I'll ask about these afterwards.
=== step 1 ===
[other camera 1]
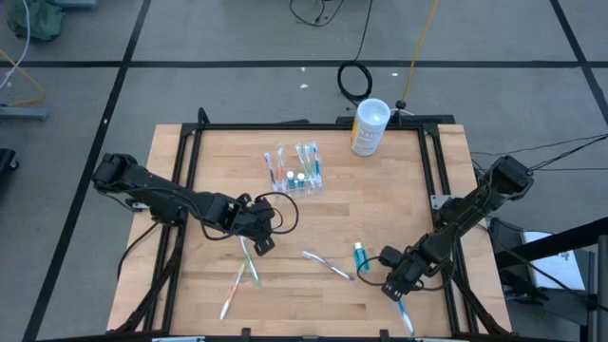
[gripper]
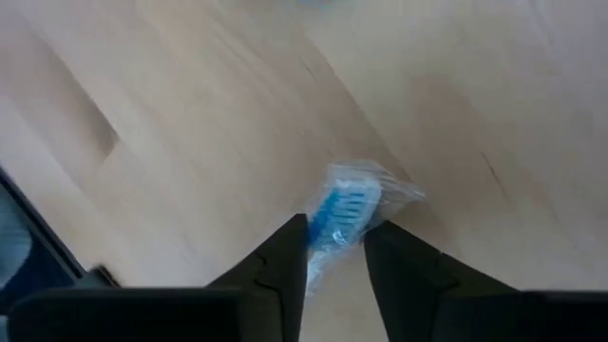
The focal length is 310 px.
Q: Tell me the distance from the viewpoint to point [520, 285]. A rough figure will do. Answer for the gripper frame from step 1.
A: 10 cm
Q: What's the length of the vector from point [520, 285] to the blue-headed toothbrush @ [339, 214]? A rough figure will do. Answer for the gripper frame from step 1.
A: 6 cm
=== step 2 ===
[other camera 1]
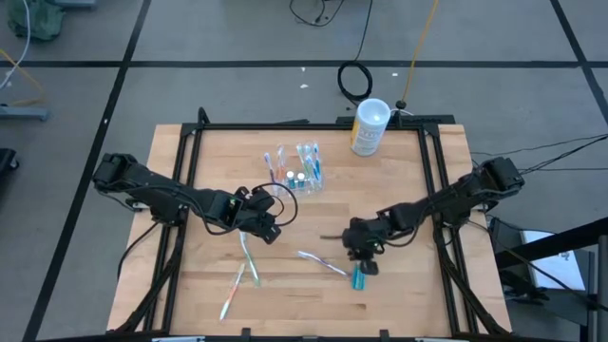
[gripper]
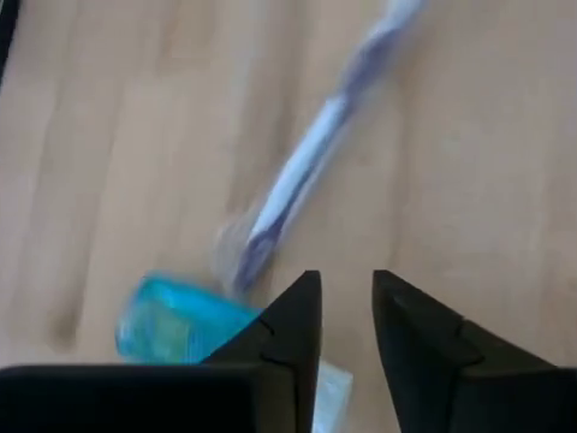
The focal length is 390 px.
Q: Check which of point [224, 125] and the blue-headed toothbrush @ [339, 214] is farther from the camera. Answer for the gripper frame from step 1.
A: point [224, 125]
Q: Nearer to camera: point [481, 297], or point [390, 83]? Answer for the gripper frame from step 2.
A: point [481, 297]
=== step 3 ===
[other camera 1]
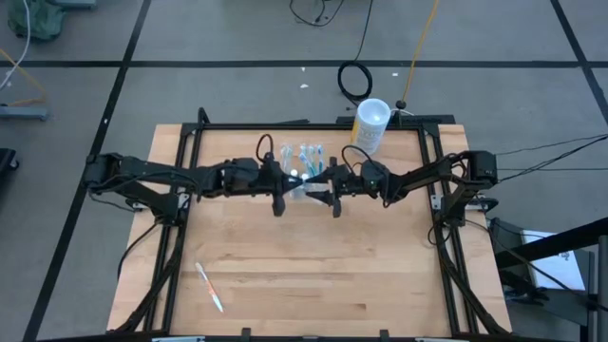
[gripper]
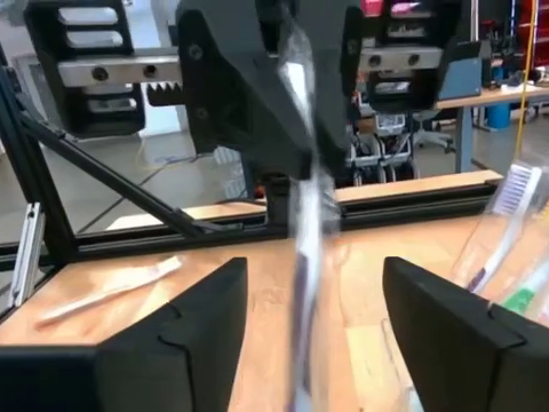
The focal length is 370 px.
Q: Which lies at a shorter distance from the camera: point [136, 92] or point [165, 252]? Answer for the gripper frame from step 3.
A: point [136, 92]
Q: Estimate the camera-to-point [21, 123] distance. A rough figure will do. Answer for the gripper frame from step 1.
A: 16 cm
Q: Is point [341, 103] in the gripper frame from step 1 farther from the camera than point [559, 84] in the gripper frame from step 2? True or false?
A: false
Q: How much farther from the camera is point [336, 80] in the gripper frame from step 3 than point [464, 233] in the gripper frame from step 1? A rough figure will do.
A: 3 cm
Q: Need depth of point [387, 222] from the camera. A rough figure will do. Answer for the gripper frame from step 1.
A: 10 cm
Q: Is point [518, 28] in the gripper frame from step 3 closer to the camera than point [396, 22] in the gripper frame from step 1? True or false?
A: false
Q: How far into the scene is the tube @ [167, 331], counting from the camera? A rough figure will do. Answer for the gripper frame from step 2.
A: 14 cm
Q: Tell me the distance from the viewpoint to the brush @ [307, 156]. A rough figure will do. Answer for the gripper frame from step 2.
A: 15 cm
